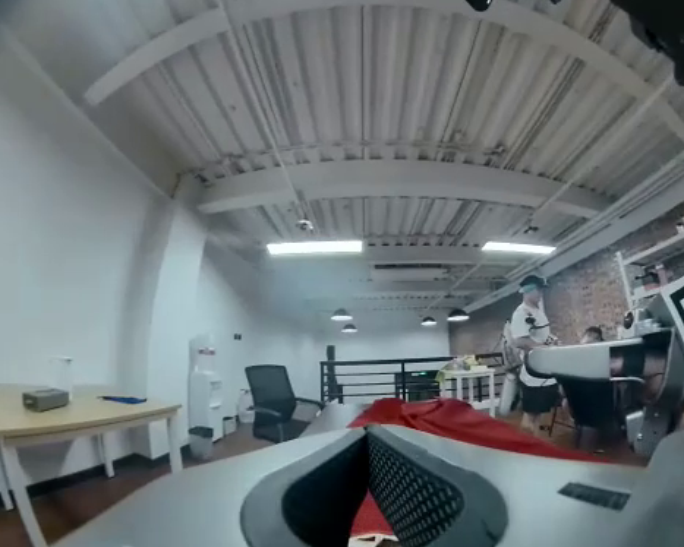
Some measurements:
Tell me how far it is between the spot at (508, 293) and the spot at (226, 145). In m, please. About 5.74 m apart.
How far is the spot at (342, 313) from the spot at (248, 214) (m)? Looks like 2.94 m.
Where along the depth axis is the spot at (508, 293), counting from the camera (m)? Roughly 4.30 m from the viewpoint.
